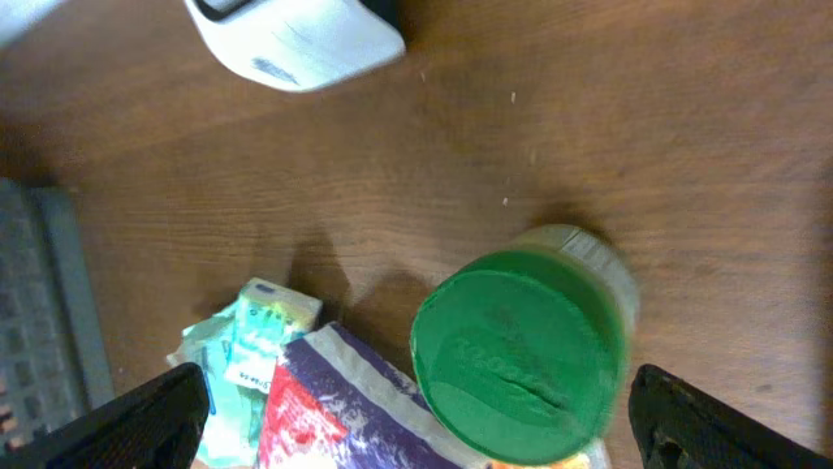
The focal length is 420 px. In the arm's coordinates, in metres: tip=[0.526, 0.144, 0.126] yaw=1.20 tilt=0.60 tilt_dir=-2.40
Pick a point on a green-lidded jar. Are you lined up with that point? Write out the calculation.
Green-lidded jar: pixel (525, 325)
Where the gripper would land if lowered straight down: (483, 326)
Error right in the image: about 0.012 m
Error up in the image: about 0.004 m
Image right, in the arm's axes = (cos(yaw), sin(yaw)) = (cos(1.20), sin(1.20)) = (0.362, 0.932)
Image up, in the arm's axes = (-sin(yaw), cos(yaw)) = (-0.932, 0.362)
Move = error right * image right + error up * image up = 0.012 * (0.362, 0.932) + 0.004 * (-0.932, 0.362) = (0.001, 0.013) m
New position = tip + move = (0.526, 0.144) + (0.001, 0.013) = (0.527, 0.157) m
Length of the move = sqrt(0.001^2 + 0.013^2) = 0.013 m
Lined up (within 0.02 m)? 0.013 < 0.02, so yes
